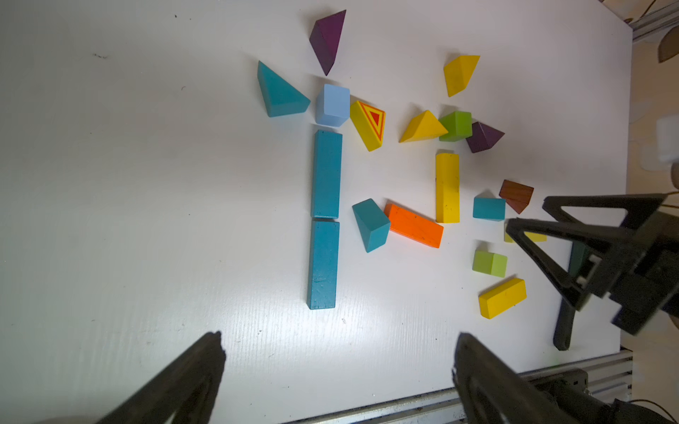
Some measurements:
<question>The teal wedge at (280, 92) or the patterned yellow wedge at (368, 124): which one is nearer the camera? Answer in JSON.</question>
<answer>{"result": "teal wedge"}</answer>
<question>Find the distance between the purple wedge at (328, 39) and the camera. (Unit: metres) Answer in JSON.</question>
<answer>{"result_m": 0.246}</answer>
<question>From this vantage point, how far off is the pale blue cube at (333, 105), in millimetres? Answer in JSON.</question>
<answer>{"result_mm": 247}</answer>
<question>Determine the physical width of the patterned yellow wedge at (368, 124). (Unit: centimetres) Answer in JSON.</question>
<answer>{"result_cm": 3.6}</answer>
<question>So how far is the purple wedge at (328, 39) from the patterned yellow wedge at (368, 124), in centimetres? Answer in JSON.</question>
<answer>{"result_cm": 9.0}</answer>
